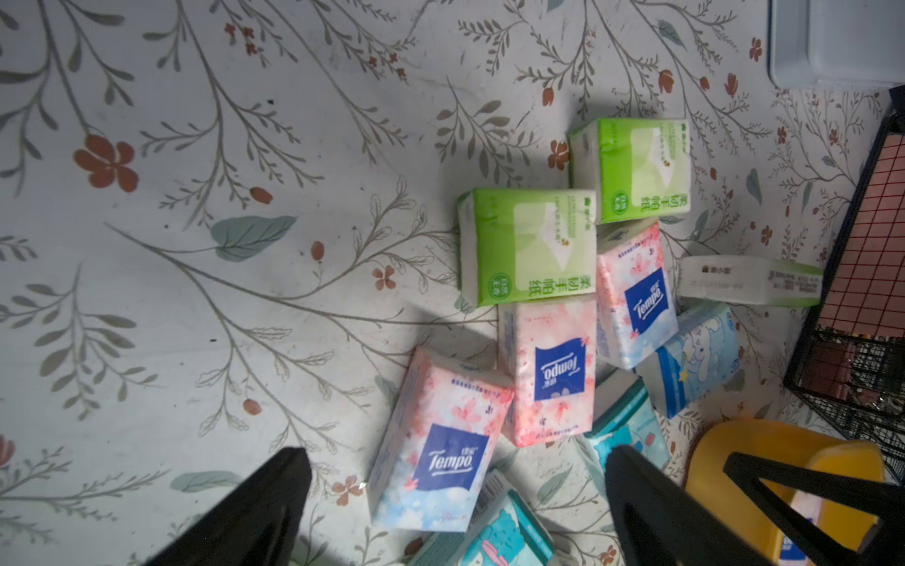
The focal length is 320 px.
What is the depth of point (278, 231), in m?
0.141
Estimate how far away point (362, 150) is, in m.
0.151
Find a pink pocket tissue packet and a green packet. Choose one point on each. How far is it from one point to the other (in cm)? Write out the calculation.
Pink pocket tissue packet: pixel (548, 331), depth: about 16.4 cm
Green packet: pixel (529, 230), depth: about 15.4 cm
Offset across the image: about 4.9 cm
Depth offset = 16.4 - 15.4 = 1.0 cm
Distance = sqrt(offset across the image^2 + depth offset^2) = sqrt(4.9^2 + 1.0^2) = 5.0 cm
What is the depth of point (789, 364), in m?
0.317
